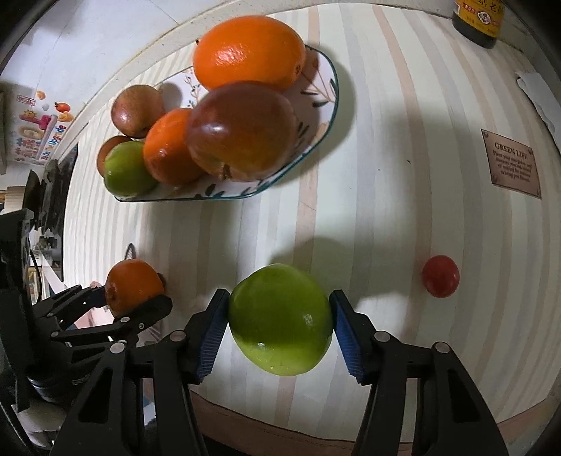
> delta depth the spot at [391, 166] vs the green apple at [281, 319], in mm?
37
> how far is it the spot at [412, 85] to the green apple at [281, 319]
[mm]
197
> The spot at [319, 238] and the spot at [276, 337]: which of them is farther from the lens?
spot at [319, 238]
